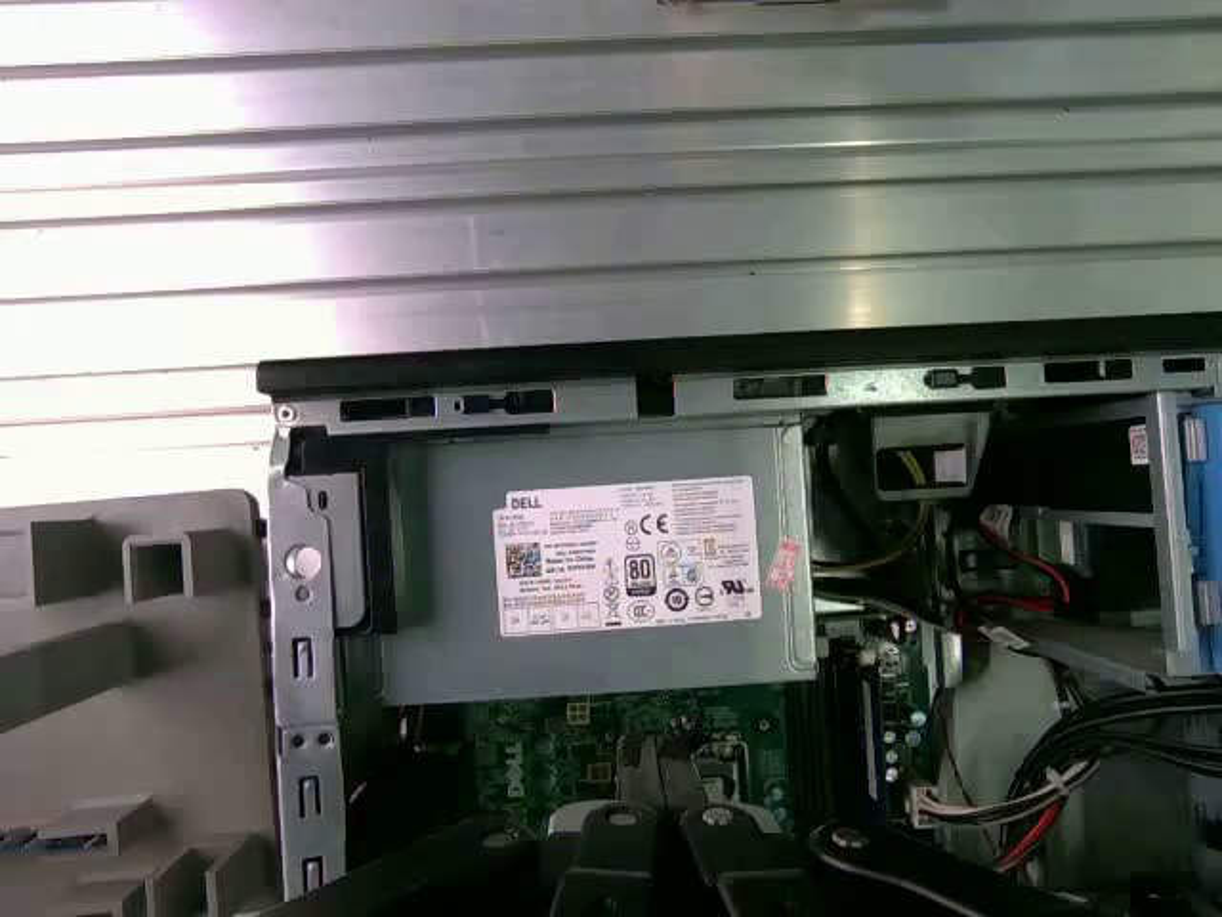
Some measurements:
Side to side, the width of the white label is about 0.04 m.
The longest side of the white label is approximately 0.08 m.
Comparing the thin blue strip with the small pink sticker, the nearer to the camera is the small pink sticker.
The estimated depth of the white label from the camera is 0.22 m.
